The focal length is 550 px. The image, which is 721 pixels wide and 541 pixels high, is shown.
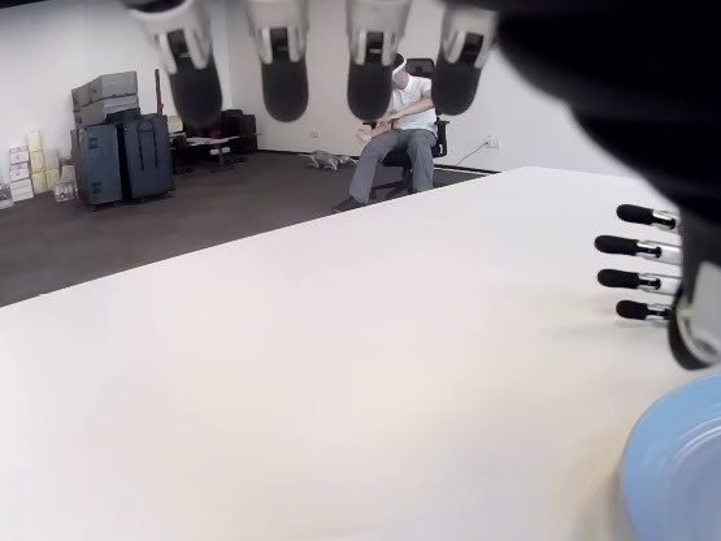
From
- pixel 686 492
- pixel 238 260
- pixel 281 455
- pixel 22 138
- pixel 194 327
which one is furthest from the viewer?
pixel 22 138

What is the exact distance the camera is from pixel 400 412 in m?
0.269

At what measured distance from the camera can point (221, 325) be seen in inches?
15.06

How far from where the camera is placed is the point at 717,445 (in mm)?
191

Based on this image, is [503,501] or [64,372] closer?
[503,501]

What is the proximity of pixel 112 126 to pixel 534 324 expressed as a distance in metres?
4.316

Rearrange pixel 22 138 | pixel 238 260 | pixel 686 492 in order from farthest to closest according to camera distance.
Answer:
pixel 22 138, pixel 238 260, pixel 686 492

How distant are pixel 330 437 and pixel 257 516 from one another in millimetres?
62

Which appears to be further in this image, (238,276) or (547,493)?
(238,276)

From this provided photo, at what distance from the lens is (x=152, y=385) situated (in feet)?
0.990

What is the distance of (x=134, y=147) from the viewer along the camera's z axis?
405.1 cm

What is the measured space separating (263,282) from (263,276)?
0.070 ft

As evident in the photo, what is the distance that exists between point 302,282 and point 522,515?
312mm

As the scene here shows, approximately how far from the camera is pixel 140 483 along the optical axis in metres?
0.215

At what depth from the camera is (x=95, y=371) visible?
319 millimetres

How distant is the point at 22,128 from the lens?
14.050ft

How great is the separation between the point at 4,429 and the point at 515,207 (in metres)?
0.631

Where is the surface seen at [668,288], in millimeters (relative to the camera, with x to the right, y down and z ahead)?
(217, 12, 333)

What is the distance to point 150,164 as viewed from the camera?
4.190 meters

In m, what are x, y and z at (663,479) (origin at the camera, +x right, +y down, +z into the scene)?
(0.123, 0.084, 0.177)

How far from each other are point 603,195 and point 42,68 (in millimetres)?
5223

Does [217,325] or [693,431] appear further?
[217,325]

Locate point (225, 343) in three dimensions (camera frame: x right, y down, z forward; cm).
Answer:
(-9.0, 4.9, 35.4)
